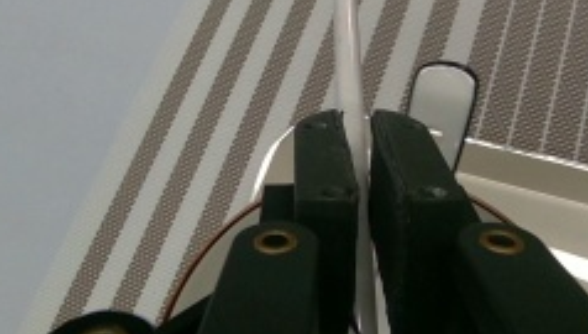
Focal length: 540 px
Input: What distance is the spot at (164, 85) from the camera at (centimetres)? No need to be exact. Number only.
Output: 27
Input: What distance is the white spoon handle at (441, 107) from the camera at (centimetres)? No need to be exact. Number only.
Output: 14
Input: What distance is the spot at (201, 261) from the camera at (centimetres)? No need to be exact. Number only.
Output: 16
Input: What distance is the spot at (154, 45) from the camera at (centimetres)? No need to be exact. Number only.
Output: 28
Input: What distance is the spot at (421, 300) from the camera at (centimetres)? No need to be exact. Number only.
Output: 8
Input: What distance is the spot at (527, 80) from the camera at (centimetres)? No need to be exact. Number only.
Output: 22
